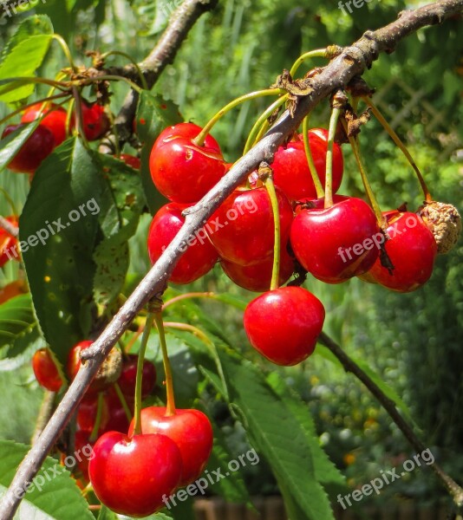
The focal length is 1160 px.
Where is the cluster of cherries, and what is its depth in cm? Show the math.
Position in the image: (301, 235)
Opposite edges: (153, 180), (420, 284)
Span in the image = sqrt((420 - 153)^2 + (284 - 180)^2) = 287 px
Actual span ≈ 7.0 cm
Depth = focal length * actual span / span in the image = 1160 * 7.0 / 287 = 28.3 cm
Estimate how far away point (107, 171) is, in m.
0.37
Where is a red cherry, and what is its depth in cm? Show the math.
Position in the image: (134, 471)
Opposite edges: (89, 475), (181, 468)
Span in the image = sqrt((181 - 89)^2 + (475 - 468)^2) = 92 px
Actual span ≈ 2.2 cm
Depth = focal length * actual span / span in the image = 1160 * 2.2 / 92 = 27.7 cm
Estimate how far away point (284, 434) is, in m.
0.37
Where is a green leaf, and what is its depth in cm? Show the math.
Position in the image: (147, 135)
Opposite edges: (150, 211), (155, 94)
Span in the image = sqrt((155 - 150)^2 + (211 - 94)^2) = 117 px
Actual span ≈ 3.6 cm
Depth = focal length * actual span / span in the image = 1160 * 3.6 / 117 = 35.7 cm
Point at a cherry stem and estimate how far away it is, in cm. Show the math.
Position in the image: (140, 372)
Opposite edges: (134, 434), (148, 312)
Span in the image = sqrt((148 - 134)^2 + (434 - 312)^2) = 123 px
Actual span ≈ 2.8 cm
Depth = focal length * actual span / span in the image = 1160 * 2.8 / 123 = 26.4 cm
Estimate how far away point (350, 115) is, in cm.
28.4
